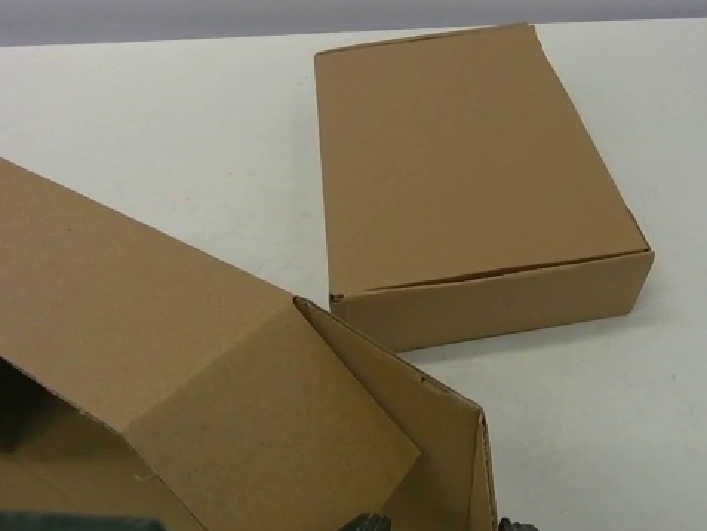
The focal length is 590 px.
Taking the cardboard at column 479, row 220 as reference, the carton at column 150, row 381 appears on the left side in the photo.
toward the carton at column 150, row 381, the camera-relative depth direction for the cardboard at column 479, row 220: closer
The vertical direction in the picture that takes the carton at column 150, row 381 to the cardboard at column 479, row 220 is up.
